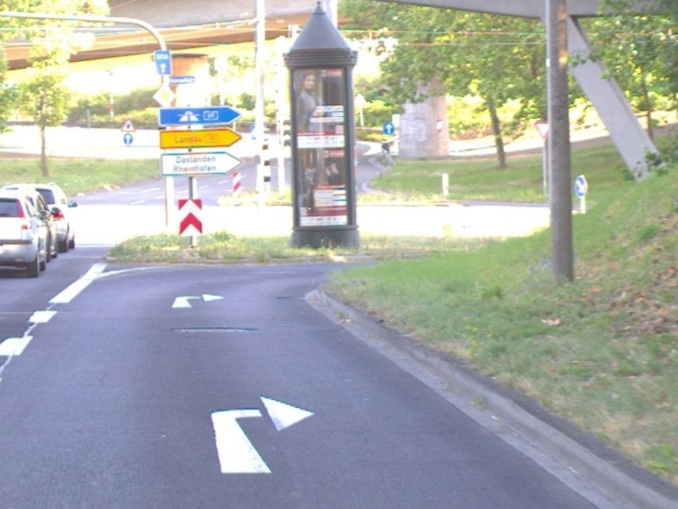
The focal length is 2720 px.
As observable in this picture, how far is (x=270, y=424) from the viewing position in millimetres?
16892

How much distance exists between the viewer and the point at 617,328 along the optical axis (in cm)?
2295

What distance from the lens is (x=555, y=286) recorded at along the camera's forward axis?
96.3 ft

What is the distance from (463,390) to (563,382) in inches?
88.4

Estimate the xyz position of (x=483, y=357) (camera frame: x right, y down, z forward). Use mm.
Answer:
(1100, 775, 20662)

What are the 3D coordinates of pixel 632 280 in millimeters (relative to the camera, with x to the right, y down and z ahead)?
(2963, 261, 27471)

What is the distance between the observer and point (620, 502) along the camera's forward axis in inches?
516

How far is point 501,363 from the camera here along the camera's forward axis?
19.6 m

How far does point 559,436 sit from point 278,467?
2.00 meters

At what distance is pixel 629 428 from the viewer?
14934mm

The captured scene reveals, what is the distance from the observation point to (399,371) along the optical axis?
21.3 metres

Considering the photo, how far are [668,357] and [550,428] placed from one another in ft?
10.4

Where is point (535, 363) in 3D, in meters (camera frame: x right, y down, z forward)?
(1.36, 0.75, 18.91)

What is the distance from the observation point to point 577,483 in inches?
541

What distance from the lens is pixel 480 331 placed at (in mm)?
22698
